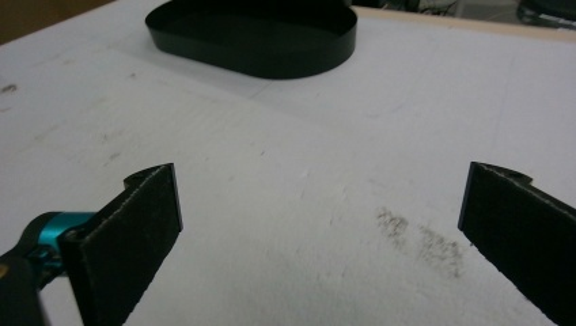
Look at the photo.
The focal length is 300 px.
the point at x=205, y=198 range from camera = 20.4 cm.
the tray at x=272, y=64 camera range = 29.3 cm.
